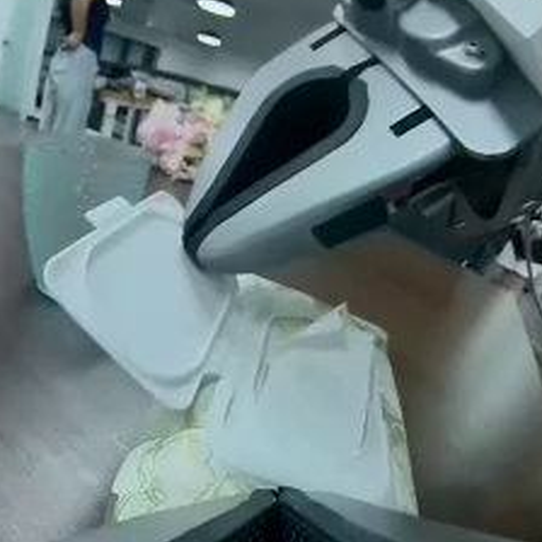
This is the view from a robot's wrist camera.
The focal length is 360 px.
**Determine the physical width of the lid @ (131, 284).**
Approximately 5.8cm

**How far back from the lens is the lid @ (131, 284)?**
Approximately 12.0cm

